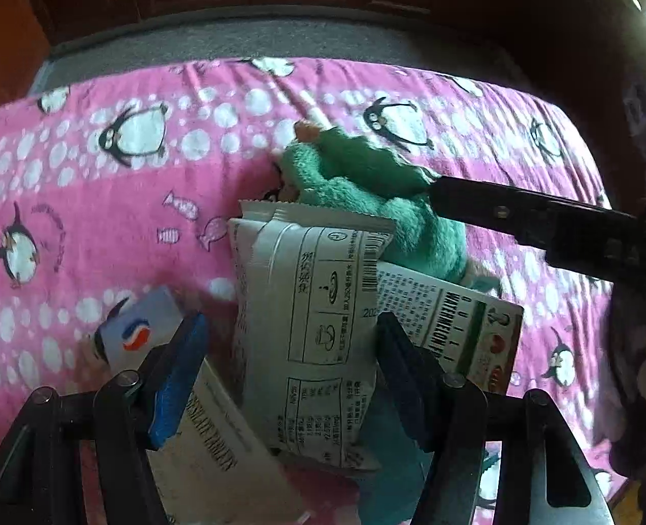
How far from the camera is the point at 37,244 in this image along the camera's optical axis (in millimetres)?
141

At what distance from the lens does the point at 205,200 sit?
172mm

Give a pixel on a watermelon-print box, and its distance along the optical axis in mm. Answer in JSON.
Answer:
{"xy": [463, 333], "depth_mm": 124}

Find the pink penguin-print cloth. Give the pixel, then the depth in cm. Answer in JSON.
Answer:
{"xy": [40, 195], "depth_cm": 14.6}

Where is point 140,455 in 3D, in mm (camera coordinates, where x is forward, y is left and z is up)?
(47, 35, -40)

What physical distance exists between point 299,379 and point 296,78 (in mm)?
205

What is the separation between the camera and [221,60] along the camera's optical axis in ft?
0.653

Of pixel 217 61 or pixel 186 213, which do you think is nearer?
pixel 186 213

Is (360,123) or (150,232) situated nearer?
(150,232)

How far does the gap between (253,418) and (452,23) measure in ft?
4.986

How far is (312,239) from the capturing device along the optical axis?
11.2 cm

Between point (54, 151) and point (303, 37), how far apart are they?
3.400 ft

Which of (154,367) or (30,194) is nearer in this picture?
(154,367)

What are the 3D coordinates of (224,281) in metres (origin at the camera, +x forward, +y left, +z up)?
(0.166, 0.054, -0.011)

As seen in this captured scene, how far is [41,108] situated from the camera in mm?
156

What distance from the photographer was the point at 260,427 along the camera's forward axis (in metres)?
0.117

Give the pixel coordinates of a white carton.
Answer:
[192, 420]

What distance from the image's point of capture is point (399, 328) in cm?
10.3

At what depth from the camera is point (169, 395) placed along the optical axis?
0.236 ft

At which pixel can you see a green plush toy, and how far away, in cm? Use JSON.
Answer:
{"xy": [371, 195], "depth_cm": 15.9}

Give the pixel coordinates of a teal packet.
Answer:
[391, 486]

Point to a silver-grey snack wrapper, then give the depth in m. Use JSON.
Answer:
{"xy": [315, 318], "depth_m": 0.110}

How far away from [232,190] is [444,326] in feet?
0.448
